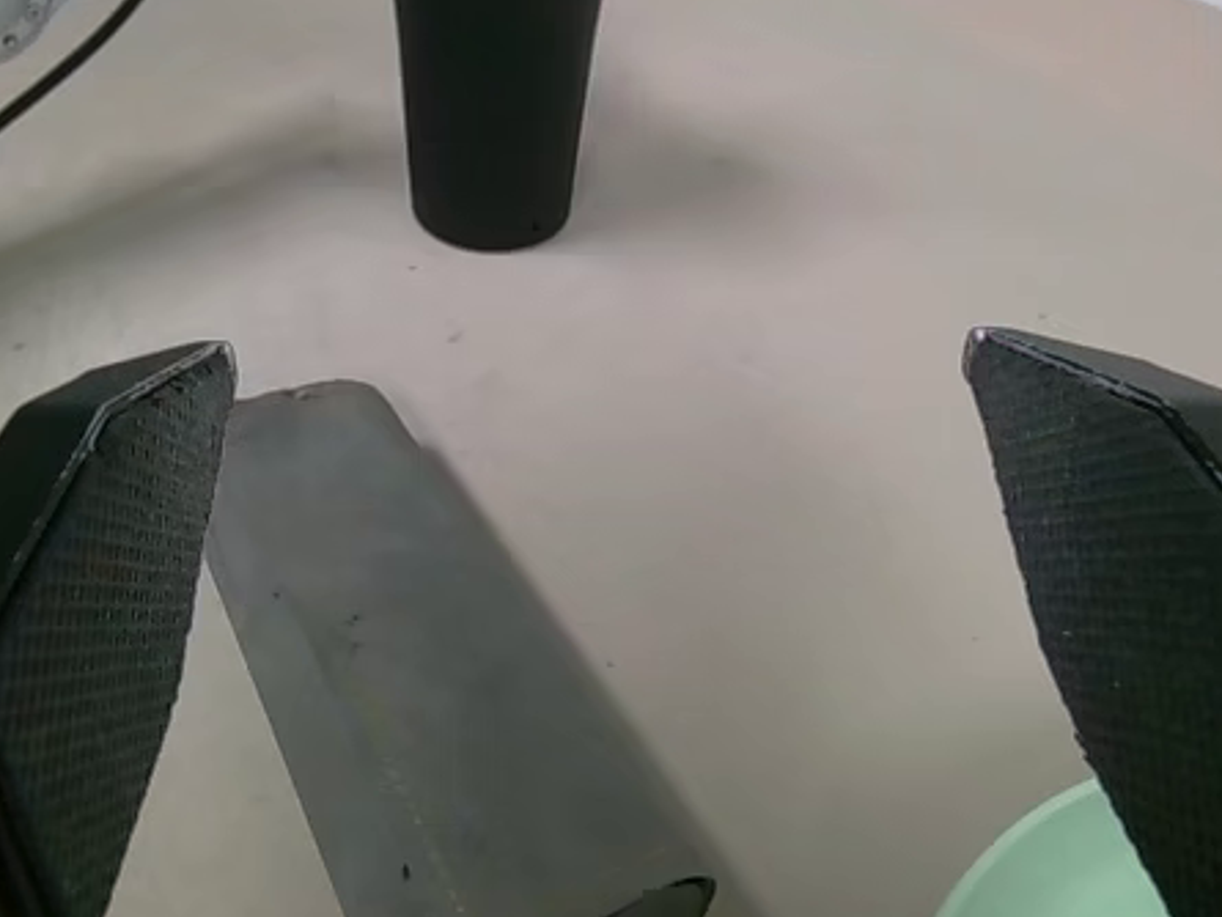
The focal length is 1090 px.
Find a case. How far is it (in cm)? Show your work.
Location: (432, 704)
Edge pixels: (273, 731), (548, 607)
Size in the image = sqrt((548 - 273)^2 + (731 - 607)^2) = 302 px
Real size ≈ 6.0 cm
Distance = focal length * real size / size in the image = 1090 * 6.0 / 302 = 21.7 cm
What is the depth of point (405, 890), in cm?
18.0
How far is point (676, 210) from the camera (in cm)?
39.8
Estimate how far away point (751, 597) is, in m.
0.26
